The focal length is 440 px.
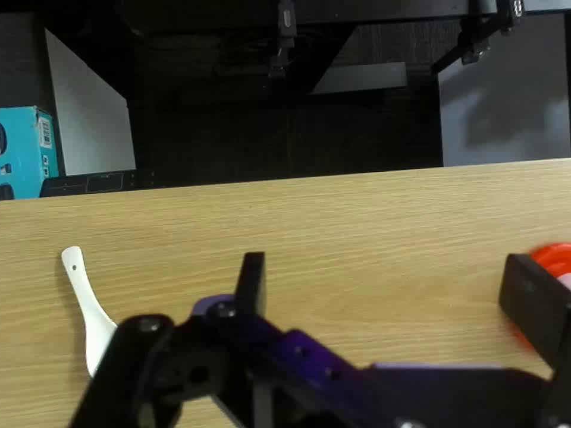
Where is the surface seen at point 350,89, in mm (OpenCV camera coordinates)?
(187, -357, 1243)

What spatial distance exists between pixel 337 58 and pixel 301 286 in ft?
3.18

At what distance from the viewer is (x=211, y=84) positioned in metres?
1.23

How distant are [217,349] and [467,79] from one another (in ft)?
3.85

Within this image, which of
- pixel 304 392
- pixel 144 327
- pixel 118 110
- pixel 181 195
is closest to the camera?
pixel 304 392

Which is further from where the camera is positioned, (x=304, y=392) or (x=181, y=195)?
(x=181, y=195)

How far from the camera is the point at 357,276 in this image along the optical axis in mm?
478

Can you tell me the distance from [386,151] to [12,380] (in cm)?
108.0

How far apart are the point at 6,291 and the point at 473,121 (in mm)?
1037

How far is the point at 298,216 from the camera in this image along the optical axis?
0.47 metres

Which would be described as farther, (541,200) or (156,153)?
(156,153)

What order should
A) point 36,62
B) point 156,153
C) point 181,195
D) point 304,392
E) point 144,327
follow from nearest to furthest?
point 304,392 → point 144,327 → point 181,195 → point 36,62 → point 156,153

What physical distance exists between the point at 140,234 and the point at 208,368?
0.37 m

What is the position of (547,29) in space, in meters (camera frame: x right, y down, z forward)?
(0.488, -0.344, 0.792)

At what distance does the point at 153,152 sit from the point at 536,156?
3.122 feet

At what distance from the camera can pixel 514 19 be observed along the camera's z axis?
1.594ft

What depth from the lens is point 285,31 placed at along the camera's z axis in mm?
461

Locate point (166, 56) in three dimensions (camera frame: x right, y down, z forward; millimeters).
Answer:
(-322, -430, 1209)

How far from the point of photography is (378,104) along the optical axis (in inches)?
50.53

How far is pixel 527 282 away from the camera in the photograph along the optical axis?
139 millimetres

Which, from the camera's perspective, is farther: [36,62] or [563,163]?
[36,62]

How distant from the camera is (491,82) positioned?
0.99 meters

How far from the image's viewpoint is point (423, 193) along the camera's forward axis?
0.48 metres
